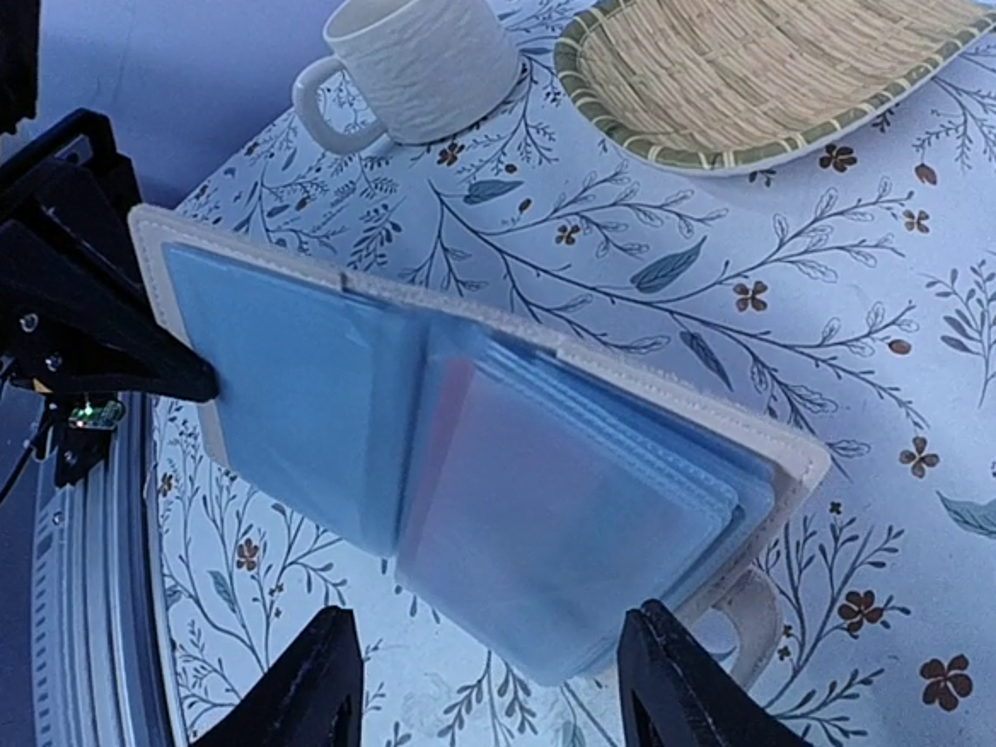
(1) Where is the mug vertically relative to where my hand is pointing, in the wrist camera image, in m? Digits only. Use signs: + is up.
Solution: 0.107
(2) For the mug, what's the left/right correction for the gripper, in m? Digits only. Use signs: + is left.
Solution: 0.033
(3) Is the gripper going to be short of the mug even after moving 0.38 meters in the direction it points? (Y/N)
Solution: N
